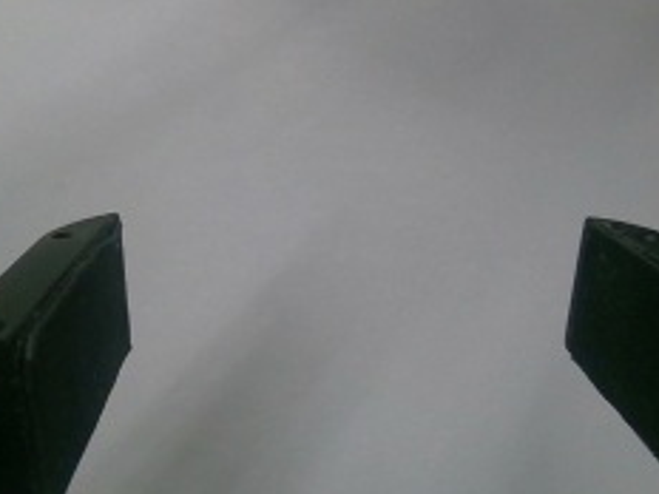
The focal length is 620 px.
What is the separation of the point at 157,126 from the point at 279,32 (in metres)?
0.064

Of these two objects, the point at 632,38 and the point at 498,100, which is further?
the point at 632,38

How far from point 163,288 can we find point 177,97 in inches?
2.75

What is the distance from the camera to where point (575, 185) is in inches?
8.67

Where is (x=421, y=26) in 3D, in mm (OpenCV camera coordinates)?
(36, -87, 246)

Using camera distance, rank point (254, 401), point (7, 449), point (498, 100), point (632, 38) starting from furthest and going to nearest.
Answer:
point (632, 38)
point (498, 100)
point (254, 401)
point (7, 449)

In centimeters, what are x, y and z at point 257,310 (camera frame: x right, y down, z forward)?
(-2.0, 1.7, 16.8)

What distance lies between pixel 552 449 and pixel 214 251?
10.6 cm

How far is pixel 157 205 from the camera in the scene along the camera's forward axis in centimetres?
17.7

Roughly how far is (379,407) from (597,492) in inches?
2.42

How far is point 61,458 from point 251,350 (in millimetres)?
89

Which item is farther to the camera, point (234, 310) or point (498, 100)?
point (498, 100)

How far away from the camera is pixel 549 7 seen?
27.1 cm

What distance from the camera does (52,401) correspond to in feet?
0.236

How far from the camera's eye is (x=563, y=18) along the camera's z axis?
270 millimetres

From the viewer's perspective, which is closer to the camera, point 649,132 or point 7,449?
point 7,449

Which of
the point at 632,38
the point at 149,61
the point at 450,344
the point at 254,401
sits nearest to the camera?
the point at 254,401

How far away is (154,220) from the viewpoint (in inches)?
6.86

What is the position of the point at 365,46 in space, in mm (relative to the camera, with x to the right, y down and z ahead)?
(13, -75, 233)

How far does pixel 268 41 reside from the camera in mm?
222

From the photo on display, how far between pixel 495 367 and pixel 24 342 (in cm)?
13.9

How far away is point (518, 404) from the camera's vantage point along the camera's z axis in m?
0.173

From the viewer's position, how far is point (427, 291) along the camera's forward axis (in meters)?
0.184
